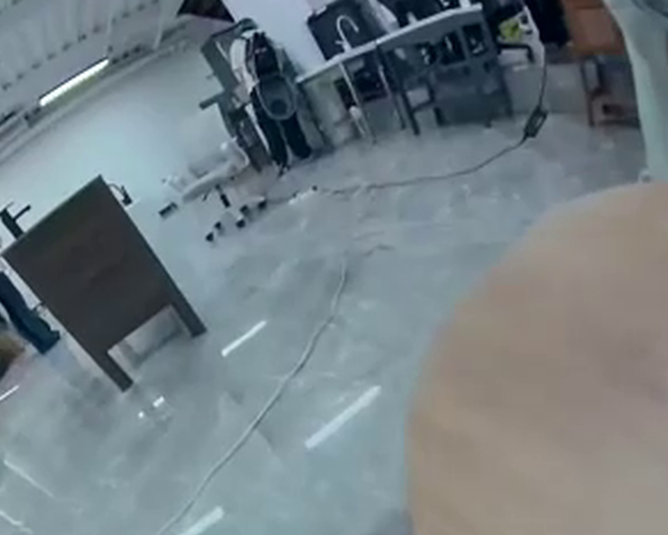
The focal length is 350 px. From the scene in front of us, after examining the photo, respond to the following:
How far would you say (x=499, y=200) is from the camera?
149.1 centimetres

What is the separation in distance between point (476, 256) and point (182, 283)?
163.7cm

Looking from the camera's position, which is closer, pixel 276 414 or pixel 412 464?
pixel 412 464

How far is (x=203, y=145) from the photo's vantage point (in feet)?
8.698

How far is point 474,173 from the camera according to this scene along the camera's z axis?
1832 mm

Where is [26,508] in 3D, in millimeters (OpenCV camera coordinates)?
(-1054, 812, 694)

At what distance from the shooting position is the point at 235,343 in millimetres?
1213

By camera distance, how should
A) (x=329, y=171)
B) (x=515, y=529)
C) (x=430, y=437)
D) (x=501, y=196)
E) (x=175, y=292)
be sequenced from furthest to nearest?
(x=329, y=171), (x=501, y=196), (x=175, y=292), (x=430, y=437), (x=515, y=529)

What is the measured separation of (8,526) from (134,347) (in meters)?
1.036

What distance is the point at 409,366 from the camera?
0.860 meters

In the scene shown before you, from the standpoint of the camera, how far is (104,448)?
893mm

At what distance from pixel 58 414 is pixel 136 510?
1.016 metres

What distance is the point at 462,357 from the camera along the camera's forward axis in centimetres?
23.9

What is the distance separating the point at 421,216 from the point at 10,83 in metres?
5.058

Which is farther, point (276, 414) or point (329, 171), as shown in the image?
point (329, 171)

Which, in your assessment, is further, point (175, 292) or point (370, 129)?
point (370, 129)

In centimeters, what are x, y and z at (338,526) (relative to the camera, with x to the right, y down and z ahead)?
(4.0, 45.7, 53.4)

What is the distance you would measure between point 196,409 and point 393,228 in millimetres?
1094

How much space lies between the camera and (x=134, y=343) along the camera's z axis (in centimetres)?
156.5

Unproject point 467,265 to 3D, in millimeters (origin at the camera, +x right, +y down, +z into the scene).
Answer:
(419, -19, 1171)

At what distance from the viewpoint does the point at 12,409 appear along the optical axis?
1.473 meters

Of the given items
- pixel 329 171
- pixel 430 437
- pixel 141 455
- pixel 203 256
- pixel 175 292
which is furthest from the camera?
pixel 329 171

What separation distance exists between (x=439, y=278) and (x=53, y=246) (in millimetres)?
1280
